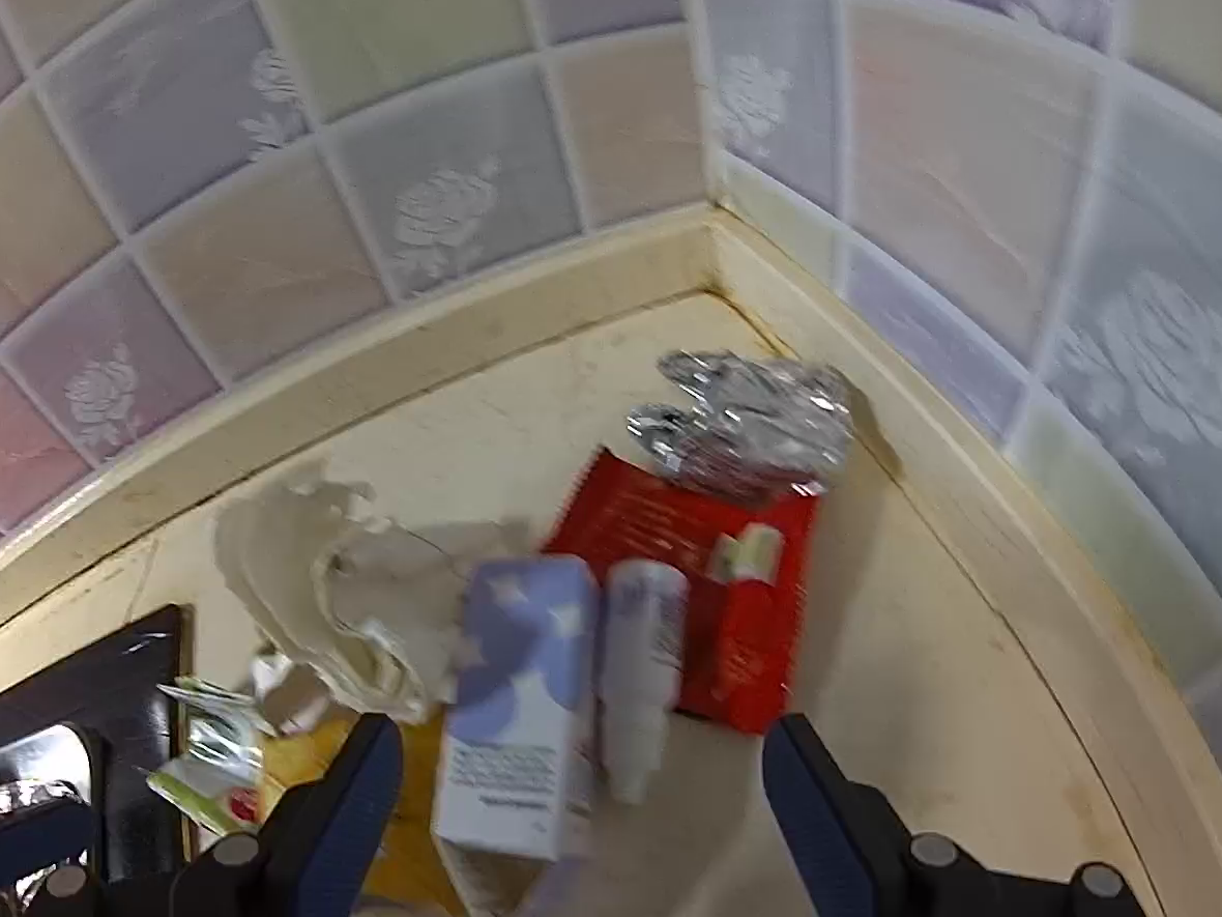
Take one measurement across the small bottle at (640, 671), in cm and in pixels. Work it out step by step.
Physical size ≈ 7.4 cm
Endpoints: (631, 803), (648, 560)
Size in the image = √((648 - 631)² + (803 - 560)²) = 244 px
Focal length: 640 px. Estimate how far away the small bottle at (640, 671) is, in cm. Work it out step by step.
Depth = focal length × physical size / size in the image = 640 × 7.4 / 244 = 19.4 cm
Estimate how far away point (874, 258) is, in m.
0.19
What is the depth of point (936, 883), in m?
0.06
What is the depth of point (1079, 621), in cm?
14.5
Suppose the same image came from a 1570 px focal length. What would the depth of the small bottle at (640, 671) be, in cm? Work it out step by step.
Depth = focal length × physical size / size in the image = 1570 × 7.4 / 244 = 47.6 cm
